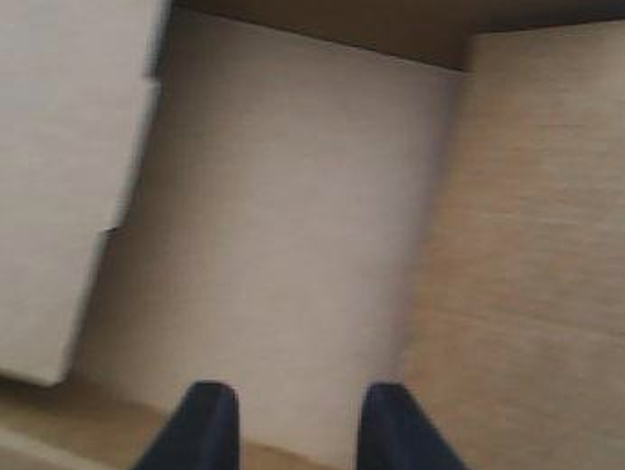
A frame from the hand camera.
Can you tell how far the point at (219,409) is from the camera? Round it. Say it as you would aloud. Eleven centimetres.
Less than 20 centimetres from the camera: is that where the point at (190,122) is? No.
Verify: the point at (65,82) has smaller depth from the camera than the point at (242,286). Yes.
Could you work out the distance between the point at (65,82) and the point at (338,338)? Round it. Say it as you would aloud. Sixteen centimetres.
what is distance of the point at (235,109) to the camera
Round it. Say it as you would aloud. Thirty-nine centimetres.
